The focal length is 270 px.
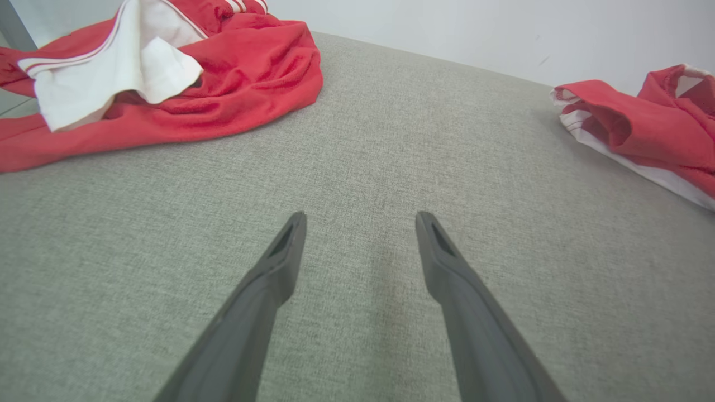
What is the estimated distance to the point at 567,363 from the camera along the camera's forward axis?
13.5 centimetres

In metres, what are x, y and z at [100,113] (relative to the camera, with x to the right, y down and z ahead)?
(-0.170, -0.066, 0.169)

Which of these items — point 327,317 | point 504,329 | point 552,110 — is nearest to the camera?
point 504,329

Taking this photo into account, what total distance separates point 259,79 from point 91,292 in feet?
0.59

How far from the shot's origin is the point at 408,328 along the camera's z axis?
0.446ft

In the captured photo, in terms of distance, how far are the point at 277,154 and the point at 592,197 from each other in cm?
23.9

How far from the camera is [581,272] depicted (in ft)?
0.54

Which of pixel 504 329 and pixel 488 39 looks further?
pixel 488 39

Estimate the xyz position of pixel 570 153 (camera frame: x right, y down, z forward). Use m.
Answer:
(0.190, -0.053, 0.238)

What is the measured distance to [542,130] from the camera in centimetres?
25.9

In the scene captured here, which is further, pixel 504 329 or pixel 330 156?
pixel 330 156

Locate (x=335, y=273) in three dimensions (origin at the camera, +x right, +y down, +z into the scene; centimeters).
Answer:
(-1.3, 3.3, 14.7)

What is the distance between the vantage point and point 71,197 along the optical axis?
0.15 meters

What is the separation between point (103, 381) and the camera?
108 millimetres

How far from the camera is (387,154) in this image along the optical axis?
20.4 centimetres

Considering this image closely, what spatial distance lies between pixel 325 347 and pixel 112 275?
0.11 metres

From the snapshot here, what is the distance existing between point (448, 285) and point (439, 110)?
0.22 m

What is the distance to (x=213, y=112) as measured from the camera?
18.7 centimetres

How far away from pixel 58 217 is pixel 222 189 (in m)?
0.09

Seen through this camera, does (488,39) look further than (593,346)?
Yes

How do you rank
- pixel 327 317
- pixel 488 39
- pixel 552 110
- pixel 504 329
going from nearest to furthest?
1. pixel 504 329
2. pixel 327 317
3. pixel 552 110
4. pixel 488 39

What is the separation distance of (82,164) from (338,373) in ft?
0.67

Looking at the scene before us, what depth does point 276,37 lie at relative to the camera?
0.772ft
